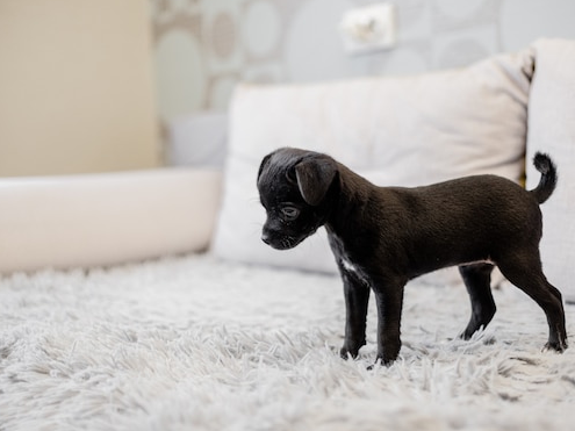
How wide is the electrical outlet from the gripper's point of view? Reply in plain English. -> About 3.5 inches.
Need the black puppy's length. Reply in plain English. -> I'd guess 11.3 inches.
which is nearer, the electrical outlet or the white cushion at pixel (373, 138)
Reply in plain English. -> The white cushion is nearer.
